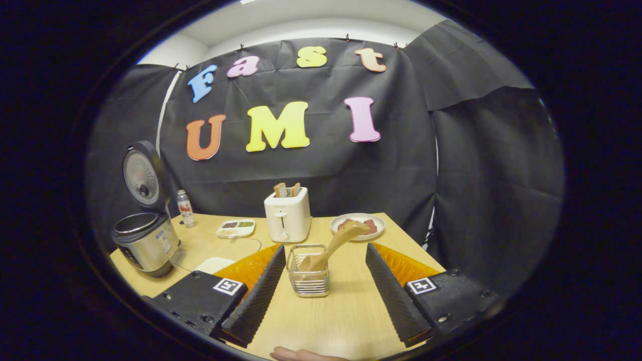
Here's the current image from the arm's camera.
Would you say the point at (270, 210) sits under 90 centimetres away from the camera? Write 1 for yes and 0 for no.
1
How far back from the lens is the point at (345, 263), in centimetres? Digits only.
36.3
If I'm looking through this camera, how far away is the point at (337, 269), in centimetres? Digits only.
33.7
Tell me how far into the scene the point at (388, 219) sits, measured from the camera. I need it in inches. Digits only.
24.3
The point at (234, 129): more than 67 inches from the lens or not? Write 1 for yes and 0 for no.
0
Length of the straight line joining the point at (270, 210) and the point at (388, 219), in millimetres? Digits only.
463
